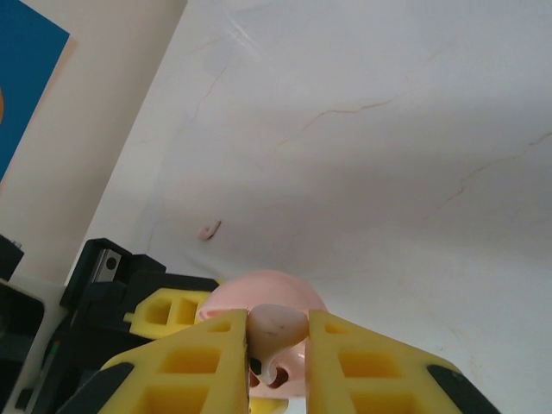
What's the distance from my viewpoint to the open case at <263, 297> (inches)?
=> Approx. 4.4 inches
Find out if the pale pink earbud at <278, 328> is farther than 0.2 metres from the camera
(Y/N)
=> N
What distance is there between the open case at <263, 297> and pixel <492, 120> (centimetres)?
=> Approx. 23.2 centimetres
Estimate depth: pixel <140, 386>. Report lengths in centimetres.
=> Approx. 5.7 centimetres
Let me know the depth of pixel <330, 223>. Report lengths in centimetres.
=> Approx. 30.0 centimetres
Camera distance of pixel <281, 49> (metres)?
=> Approx. 0.421 metres
